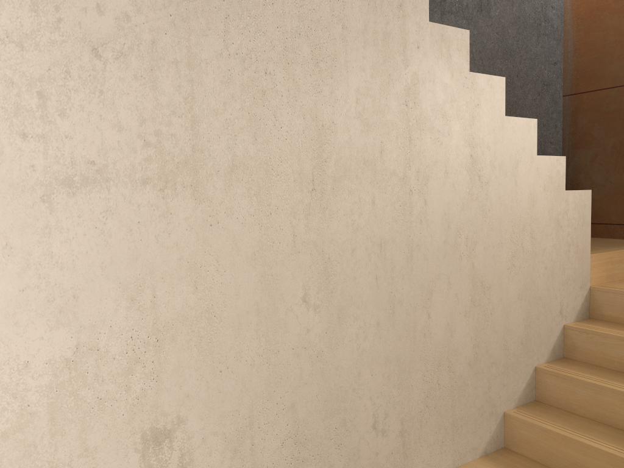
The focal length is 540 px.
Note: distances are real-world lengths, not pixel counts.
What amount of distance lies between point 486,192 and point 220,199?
52.4 inches

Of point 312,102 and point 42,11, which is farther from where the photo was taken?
point 312,102

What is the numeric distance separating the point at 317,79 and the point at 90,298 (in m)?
1.08

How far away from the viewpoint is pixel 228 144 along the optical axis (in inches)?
70.4

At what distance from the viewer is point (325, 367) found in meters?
2.05

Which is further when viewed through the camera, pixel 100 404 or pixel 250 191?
pixel 250 191

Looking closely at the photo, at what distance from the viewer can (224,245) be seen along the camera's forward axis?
180cm

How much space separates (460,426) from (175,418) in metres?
1.39

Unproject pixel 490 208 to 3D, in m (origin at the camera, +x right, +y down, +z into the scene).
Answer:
(0.84, -0.12, 2.53)

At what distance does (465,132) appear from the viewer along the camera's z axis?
2413 millimetres

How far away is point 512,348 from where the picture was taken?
2.68 m

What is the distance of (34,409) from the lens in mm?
1507

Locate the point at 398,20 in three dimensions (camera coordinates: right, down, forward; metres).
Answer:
(0.35, -0.86, 2.17)

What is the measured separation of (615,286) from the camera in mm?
3023

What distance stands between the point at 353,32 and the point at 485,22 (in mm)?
1995

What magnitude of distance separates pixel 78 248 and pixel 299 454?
3.59 ft

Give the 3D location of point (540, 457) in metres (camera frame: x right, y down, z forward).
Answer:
(1.06, 1.04, 2.51)

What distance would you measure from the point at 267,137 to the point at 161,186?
1.35 ft

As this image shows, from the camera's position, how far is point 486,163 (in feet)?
8.20

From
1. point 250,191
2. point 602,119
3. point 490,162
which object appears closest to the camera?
point 250,191

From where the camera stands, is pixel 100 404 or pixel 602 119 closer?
pixel 100 404

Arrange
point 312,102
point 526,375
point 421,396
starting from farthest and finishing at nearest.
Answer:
point 526,375, point 421,396, point 312,102

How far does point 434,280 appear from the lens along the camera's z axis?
2352 millimetres
